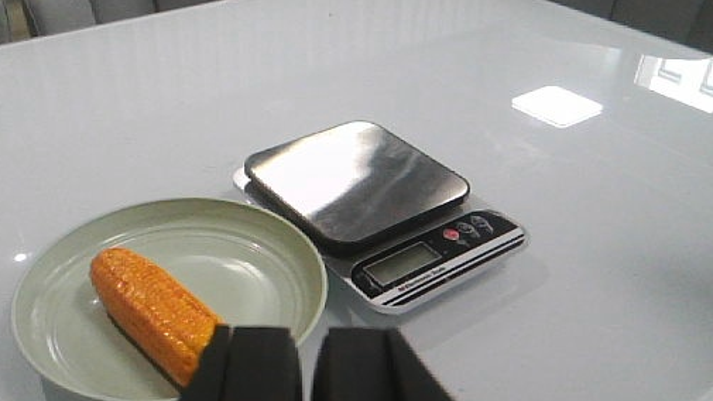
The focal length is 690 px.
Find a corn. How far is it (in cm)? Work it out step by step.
Pixel: (154, 314)
Endpoints: (127, 336), (177, 281)
Apparent span = √((177 - 127)² + (336 - 281)²) = 74 px
True span ≈ 4.4 cm
Distance from the camera = focal length · true span / apparent span = 690 · 4.4 / 74 = 41.0 cm
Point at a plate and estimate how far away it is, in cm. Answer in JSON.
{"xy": [266, 261], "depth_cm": 49.1}
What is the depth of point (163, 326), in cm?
39.2
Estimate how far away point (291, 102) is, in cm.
72.8
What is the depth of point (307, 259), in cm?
47.1
